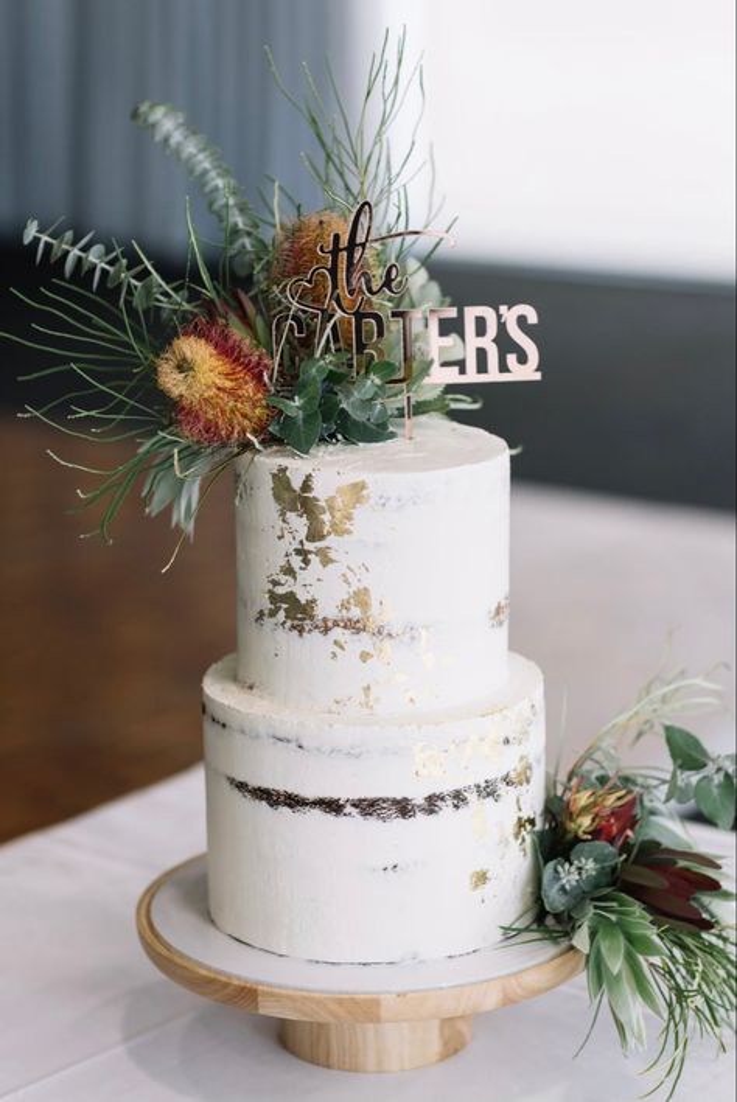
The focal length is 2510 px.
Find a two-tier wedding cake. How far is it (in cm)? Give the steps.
Pixel: (372, 706)
Edge pixels: (367, 962), (391, 440)
Size in the image = √((391 − 367)² + (962 − 440)²) = 523 px
True size ≈ 32.9 cm
Distance = focal length × true size / size in the image = 2510 × 32.9 / 523 = 157.9 cm
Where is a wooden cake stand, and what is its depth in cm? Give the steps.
Pixel: (339, 992)
Edge pixels: (143, 945), (563, 983)
Size in the image = √((563 − 143)² + (983 − 945)²) = 422 px
True size ≈ 26.6 cm
Distance = focal length × true size / size in the image = 2510 × 26.6 / 422 = 158.2 cm
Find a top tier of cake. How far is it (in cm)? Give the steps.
Pixel: (377, 572)
Edge pixels: (280, 703), (479, 429)
Size in the image = √((479 − 280)² + (703 − 429)²) = 339 px
True size ≈ 21.1 cm
Distance = focal length × true size / size in the image = 2510 × 21.1 / 339 = 156.2 cm
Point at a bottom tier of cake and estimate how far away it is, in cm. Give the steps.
Pixel: (372, 823)
Edge pixels: (210, 832), (540, 816)
Size in the image = √((540 − 210)² + (832 − 816)²) = 330 px
True size ≈ 20.9 cm
Distance = focal length × true size / size in the image = 2510 × 20.9 / 330 = 159.0 cm
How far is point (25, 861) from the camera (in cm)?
202.1
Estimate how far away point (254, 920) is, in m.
1.613
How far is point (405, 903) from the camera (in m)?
1.583
